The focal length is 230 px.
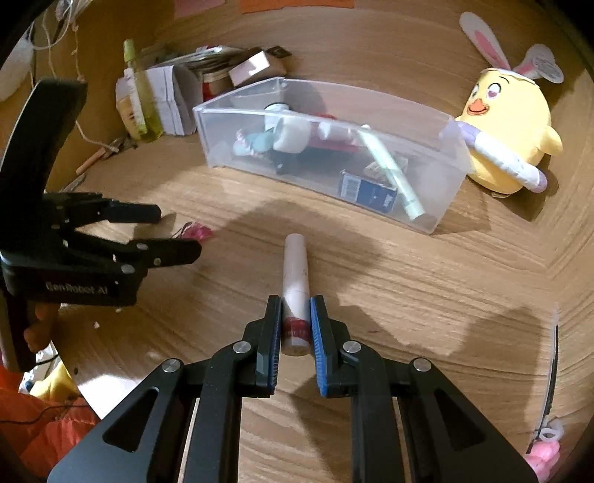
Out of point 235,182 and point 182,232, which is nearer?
point 182,232

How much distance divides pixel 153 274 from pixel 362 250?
0.539ft

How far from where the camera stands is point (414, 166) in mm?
140

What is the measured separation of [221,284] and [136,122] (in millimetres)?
396

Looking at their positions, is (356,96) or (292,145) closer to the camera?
(292,145)

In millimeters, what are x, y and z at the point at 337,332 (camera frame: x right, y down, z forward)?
(18, 35, 88)

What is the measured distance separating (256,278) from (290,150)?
11.2 cm

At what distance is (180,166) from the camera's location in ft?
0.860

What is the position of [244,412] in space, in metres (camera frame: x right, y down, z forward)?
(-0.026, 0.090, 0.099)

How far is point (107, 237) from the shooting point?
186 millimetres

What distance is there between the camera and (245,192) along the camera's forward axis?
216mm

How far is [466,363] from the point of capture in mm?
105

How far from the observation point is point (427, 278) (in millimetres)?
150

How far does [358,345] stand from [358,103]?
11.57 inches

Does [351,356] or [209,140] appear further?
[209,140]

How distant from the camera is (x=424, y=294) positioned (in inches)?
5.56

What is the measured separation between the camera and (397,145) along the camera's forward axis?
0.135 meters

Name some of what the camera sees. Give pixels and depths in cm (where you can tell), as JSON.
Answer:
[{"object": "red label", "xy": [296, 327], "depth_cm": 10.3}, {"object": "yellow-green bottle", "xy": [143, 93], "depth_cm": 27.1}, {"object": "thin chain", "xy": [195, 232]}, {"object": "clear plastic bin", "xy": [451, 149]}]
